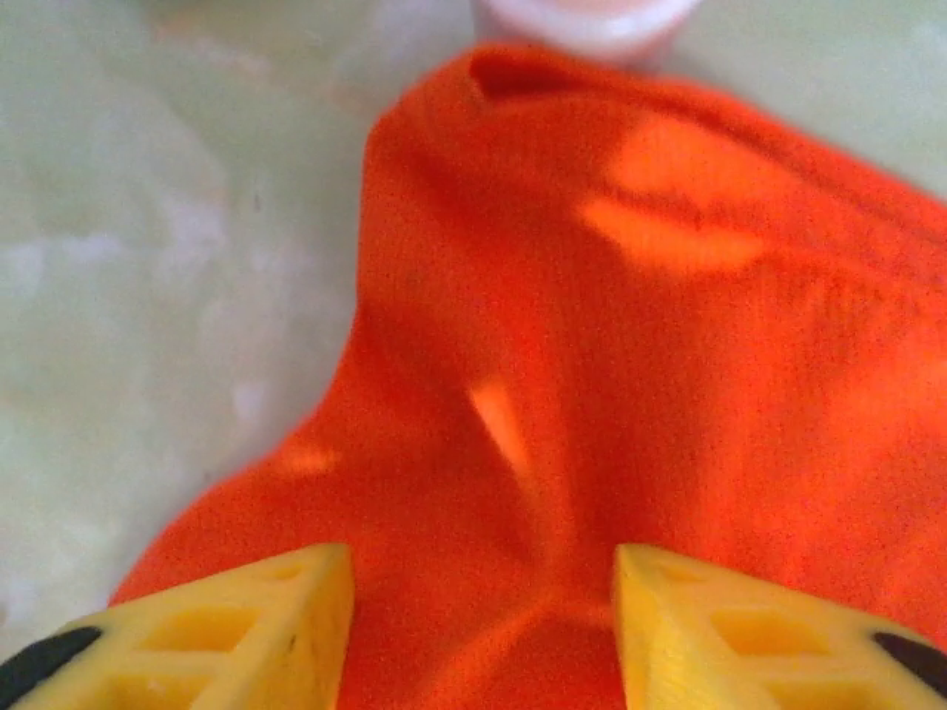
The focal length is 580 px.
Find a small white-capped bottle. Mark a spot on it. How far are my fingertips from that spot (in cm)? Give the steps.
Where the fingertips would meet: pixel (480, 536), depth ≈ 9.5 cm
Small white-capped bottle: pixel (619, 33), depth ≈ 8.6 cm
Forward = object depth − fingertip depth = 8.6 − 9.5 = -0.9 cm
Right of the fingertips ≈ 2.1 cm
Down from the fingertips ≈ -7.8 cm
Distance = √(forward² + right² + down²) = √((-0.9)² + 2.1² + (-7.8)²) = 8.1 cm
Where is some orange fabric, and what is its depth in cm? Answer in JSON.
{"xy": [648, 321], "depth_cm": 8.9}
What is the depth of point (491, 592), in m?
0.094
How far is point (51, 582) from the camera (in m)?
0.105
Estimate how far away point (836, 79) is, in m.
0.087
